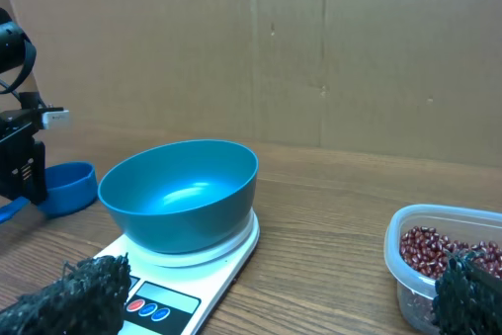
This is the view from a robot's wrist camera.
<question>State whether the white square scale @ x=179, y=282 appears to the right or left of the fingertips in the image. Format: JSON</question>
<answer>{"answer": "left"}</answer>
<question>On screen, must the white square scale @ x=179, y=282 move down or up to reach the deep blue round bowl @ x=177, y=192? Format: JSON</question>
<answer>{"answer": "up"}</answer>
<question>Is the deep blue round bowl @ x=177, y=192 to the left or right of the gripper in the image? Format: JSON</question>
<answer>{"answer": "left"}</answer>
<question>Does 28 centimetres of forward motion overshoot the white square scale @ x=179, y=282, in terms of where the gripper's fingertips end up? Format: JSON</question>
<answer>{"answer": true}</answer>
